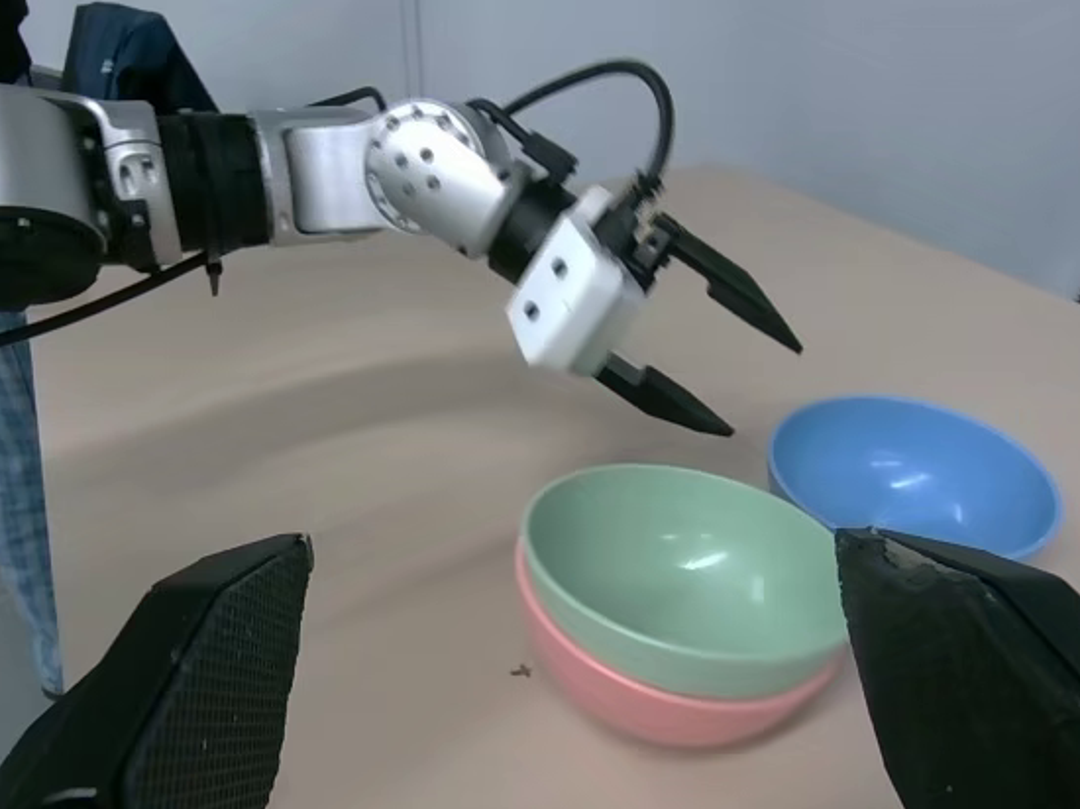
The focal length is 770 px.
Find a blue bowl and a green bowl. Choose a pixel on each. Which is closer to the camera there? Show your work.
Blue bowl: at (908, 466), depth: about 41.3 cm
Green bowl: at (690, 578), depth: about 35.1 cm
Comparison: 35.1 < 41.3
Closer: green bowl
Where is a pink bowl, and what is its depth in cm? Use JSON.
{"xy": [654, 715], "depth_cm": 27.5}
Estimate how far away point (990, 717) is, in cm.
6.9
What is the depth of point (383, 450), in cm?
46.7
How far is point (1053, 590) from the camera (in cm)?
7.2
